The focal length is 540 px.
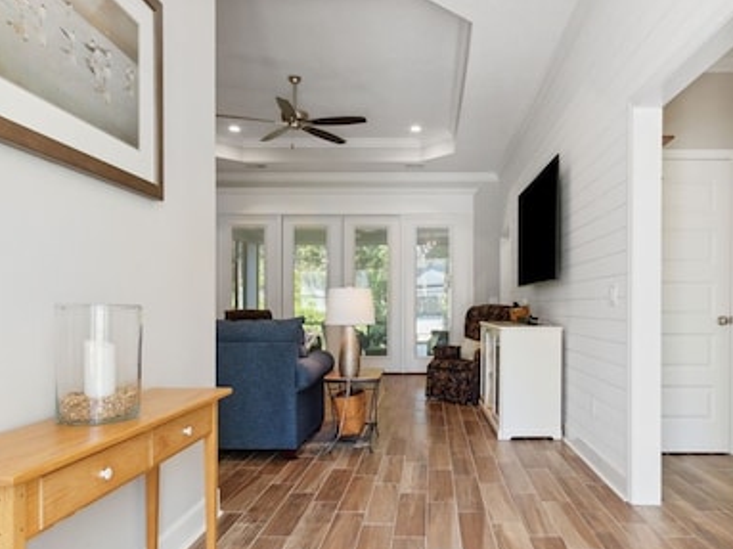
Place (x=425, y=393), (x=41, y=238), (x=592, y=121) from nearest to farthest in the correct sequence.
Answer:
(x=41, y=238)
(x=592, y=121)
(x=425, y=393)

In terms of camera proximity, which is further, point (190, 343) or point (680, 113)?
point (680, 113)

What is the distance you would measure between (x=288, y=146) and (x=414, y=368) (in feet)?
12.2

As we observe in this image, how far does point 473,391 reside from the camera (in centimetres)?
562

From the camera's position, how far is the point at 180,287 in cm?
248

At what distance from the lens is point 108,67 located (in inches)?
78.7

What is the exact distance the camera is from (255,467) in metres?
3.56

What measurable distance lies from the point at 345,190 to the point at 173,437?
7087 millimetres

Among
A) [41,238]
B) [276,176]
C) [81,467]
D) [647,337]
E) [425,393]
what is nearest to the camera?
[81,467]

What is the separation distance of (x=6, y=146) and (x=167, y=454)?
3.09ft

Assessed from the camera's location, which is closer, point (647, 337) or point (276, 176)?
point (647, 337)

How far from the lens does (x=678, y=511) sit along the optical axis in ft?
8.00

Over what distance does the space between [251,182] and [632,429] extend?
7.13 meters

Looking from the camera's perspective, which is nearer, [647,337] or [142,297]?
[142,297]

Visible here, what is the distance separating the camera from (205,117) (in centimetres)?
279

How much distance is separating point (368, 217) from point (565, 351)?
16.4 ft

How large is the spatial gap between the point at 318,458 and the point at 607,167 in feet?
8.75

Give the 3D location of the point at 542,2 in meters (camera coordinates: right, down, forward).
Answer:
(1.16, -1.75, 3.47)

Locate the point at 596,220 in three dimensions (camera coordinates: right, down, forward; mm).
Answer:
(1473, -340, 3281)

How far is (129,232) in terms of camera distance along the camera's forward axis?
6.93 ft

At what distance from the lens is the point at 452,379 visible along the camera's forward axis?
5763mm

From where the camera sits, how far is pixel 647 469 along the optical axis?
2.54 m

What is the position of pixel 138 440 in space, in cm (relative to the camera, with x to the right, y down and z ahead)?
(-62, 47, 157)
